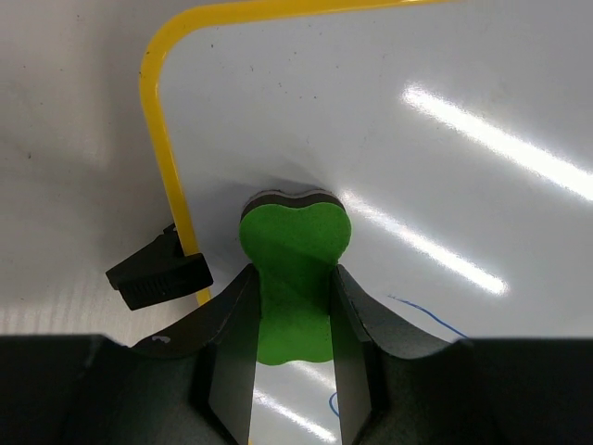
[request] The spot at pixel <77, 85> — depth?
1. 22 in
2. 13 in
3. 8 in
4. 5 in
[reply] 4.
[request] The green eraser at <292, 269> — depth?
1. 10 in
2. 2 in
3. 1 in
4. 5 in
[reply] 4.
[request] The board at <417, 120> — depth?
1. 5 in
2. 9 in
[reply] 1.
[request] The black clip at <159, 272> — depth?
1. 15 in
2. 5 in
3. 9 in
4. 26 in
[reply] 2.
